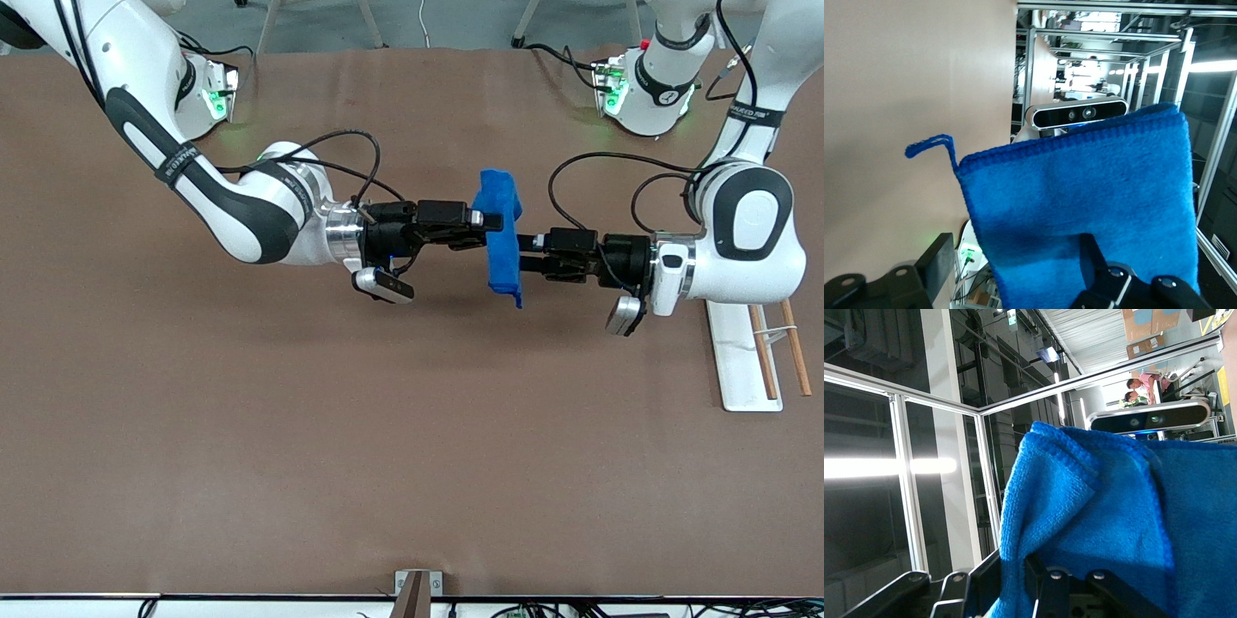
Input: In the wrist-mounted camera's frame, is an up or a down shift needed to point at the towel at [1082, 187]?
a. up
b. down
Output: a.
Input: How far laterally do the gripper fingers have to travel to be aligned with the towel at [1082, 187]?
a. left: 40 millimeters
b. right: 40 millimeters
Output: b.
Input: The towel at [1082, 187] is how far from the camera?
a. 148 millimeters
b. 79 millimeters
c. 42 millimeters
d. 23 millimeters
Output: a.
